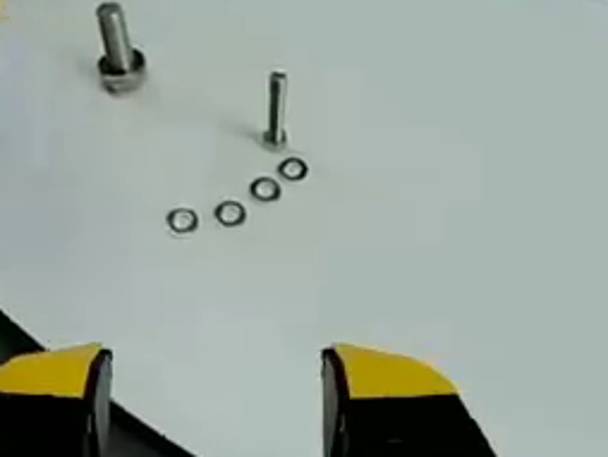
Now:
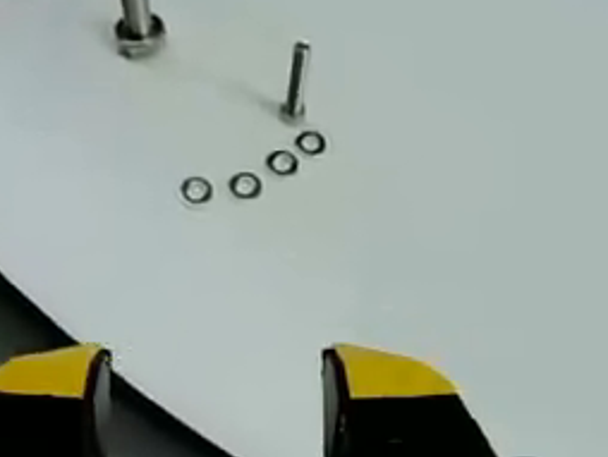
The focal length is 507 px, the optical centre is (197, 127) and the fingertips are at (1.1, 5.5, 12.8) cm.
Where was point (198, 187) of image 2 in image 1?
[183, 217]
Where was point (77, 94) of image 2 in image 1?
[60, 131]
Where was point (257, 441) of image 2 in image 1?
out of view
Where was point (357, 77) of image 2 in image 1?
[338, 101]
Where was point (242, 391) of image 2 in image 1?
[237, 413]
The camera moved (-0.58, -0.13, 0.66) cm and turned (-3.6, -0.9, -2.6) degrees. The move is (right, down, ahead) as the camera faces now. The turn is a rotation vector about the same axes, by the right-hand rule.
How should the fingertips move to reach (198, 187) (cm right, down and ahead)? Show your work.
In image 1: (183, 217)
Lens distortion: small
Corrected for the turn = (183, 217) rotated by (3.6, 0.9, 2.6) degrees = (188, 184)
Disparity in x = 188 - 198 = -10 px
Pixels from centre = 188 - 197 = -9 px
Depth = (focal length * move right - pixels from centre * move ahead) / disparity = (507 * (-0.58) - (-9) * 0.66) / (-10) = (-294.06 - (-5.94)) / (-10) = -288.12 / (-10) = 28.8 cm
Right of the camera = (x - centre x) * depth / focal length = (198 - 197) * 28.8 / 507 = 0.1 cm
Down from the camera = (y - centre y) * depth / focal length = (187 - 127) * 28.8 / 507 = 3.4 cm
Offset = (right, down, depth) - fingertips = (0.1, 3.4, 28.8) - (1.1, 5.5, 12.8) = (-1.0, -2.1, 16.0) cm
If I closed now, would that point be between the fingertips? no
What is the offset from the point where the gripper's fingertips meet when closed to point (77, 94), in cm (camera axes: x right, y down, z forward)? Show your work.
In image 1: (60, 131)
Lens distortion: small
Corrected for the turn = (60, 131) rotated by (3.6, 0.9, 2.6) degrees = (69, 93)
Disparity in x = 69 - 77 = -8 px, too small to triangulate
Estimated depth ≈ 35.0 cm
Right of the camera ≈ -8.5 cm
Down from the camera ≈ -2.3 cm
Offset = (right, down, depth) - fingertips = (-8.5, -2.3, 35.0) - (1.1, 5.5, 12.8) = (-9.6, -7.8, 22.2) cm
If I closed now, would that point be between the fingertips? no
